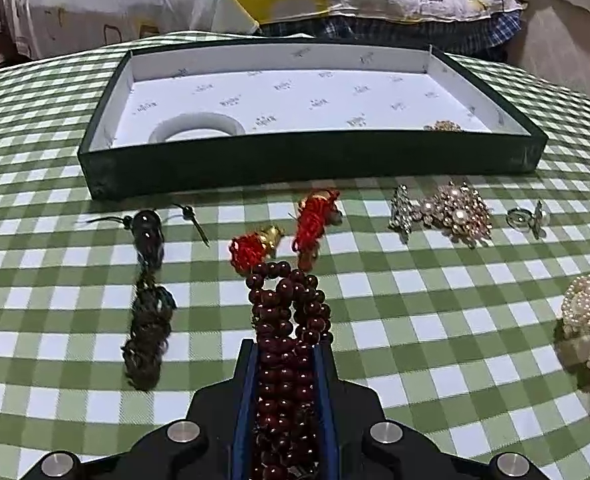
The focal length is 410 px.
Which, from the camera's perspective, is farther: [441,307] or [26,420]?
[441,307]

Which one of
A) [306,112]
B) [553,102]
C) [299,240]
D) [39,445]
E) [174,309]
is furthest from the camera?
[553,102]

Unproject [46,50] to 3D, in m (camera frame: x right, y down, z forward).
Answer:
(-0.902, -0.702, 1.191)

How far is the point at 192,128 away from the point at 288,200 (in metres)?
0.108

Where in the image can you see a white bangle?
(197, 130)

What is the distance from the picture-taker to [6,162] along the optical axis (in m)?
0.269

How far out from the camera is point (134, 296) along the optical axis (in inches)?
7.23

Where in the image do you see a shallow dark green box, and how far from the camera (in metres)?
[314, 164], 0.250 metres

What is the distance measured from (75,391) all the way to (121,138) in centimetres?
20.3

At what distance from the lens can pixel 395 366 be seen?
0.165 meters

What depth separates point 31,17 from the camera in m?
1.198

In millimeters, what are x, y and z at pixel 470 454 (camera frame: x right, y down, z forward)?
(69, 83, 134)

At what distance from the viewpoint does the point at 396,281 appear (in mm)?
200

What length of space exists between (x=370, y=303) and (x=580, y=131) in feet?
1.284

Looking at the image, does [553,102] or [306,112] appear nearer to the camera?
[306,112]

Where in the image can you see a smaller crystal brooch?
(402,214)

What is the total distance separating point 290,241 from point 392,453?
155mm

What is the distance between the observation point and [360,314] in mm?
185

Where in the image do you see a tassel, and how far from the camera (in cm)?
[145, 317], 16.8 cm

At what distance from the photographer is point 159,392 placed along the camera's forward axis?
0.149 m

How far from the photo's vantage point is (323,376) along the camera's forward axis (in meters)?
0.096
